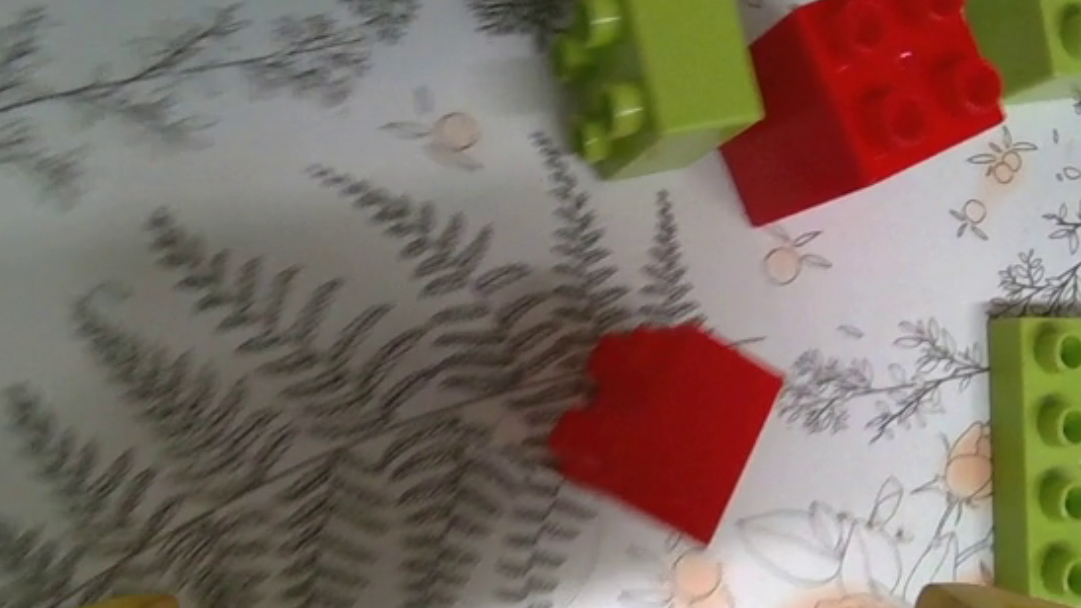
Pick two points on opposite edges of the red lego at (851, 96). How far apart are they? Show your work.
Actual size: about 3.1 cm
Opposite edges: (813, 2), (885, 177)
Apparent size = sqrt((885 - 813)^2 + (177 - 2)^2) = 189 px
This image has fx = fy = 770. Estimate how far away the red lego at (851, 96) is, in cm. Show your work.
Distance from the camera = focal length * actual size / apparent size = 770 * 3.1 / 189 = 12.6 cm
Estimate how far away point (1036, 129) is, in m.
0.181
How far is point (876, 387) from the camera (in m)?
0.167
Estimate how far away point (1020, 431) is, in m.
0.166
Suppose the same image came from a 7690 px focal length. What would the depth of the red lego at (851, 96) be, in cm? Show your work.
Distance from the camera = focal length * actual size / apparent size = 7690 * 3.1 / 189 = 126.1 cm
